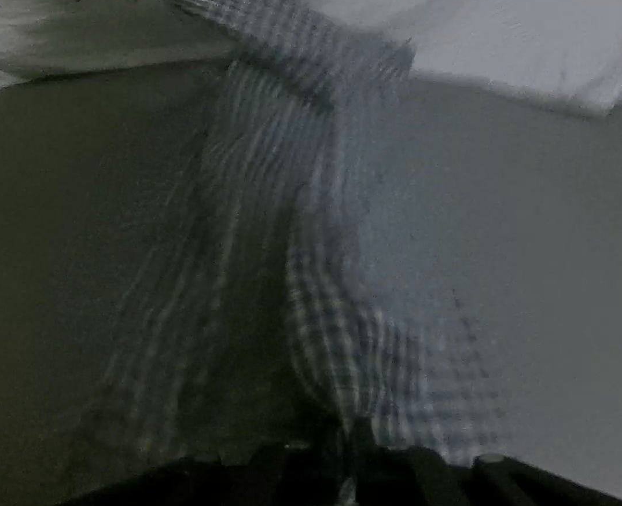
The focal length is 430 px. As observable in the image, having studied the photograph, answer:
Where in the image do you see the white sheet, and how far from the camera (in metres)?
[515,4], 0.548 metres

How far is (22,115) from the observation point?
19.90 inches

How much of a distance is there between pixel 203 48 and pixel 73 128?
27.5 cm

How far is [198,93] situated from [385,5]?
1.034ft

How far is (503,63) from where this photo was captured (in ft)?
2.02

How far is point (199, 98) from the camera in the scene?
1.615 feet

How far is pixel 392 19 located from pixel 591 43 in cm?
34.3

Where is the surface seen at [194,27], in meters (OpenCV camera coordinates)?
(-0.191, -0.367, 0.610)

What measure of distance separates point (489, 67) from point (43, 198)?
2.140ft

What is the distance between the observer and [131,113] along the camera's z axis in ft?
1.54

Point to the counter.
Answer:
[571, 266]

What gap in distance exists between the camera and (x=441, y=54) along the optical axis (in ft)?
2.04

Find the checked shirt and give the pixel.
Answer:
[283,241]

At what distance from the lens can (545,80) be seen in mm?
618

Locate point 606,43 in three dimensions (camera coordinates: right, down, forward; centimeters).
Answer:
(48.6, -39.0, 55.2)

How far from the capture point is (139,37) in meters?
0.62

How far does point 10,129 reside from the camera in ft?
1.55
